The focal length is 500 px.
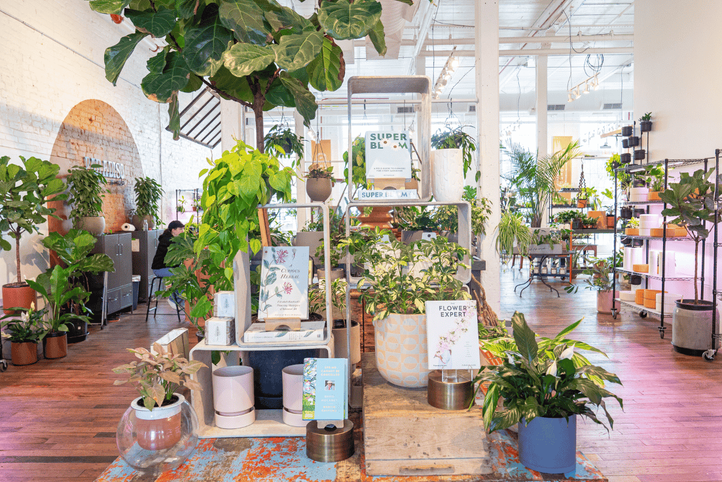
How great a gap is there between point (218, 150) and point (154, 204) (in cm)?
479

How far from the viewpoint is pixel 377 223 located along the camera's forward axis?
5.63m

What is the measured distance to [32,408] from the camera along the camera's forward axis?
355 cm

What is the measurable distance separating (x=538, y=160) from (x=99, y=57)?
717 centimetres

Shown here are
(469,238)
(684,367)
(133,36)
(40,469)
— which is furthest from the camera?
(684,367)

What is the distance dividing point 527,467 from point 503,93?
594 inches

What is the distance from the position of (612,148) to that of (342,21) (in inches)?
640

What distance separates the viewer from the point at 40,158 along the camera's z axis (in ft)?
18.9

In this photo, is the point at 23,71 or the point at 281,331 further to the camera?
the point at 23,71

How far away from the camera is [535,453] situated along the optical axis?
1.44 meters

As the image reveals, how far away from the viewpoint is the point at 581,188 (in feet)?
37.0

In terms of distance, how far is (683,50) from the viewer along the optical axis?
5.43 meters

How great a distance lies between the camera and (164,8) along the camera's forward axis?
136 cm

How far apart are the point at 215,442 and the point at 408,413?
2.17ft

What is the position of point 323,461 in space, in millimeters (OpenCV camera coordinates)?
(-116, 688, 1558)

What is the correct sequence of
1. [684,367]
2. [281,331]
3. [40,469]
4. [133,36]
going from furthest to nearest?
[684,367] → [40,469] → [281,331] → [133,36]

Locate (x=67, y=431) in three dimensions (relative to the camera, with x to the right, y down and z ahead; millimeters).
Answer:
(-1848, 1197, 3152)

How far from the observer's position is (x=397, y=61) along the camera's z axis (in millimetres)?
12516

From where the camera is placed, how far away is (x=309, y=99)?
1.82m

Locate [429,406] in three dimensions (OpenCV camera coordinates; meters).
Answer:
(0.22, 0.54, 1.62)

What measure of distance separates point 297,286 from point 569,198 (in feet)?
41.2

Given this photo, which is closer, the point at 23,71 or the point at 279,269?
the point at 279,269

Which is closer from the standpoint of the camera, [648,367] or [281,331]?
[281,331]
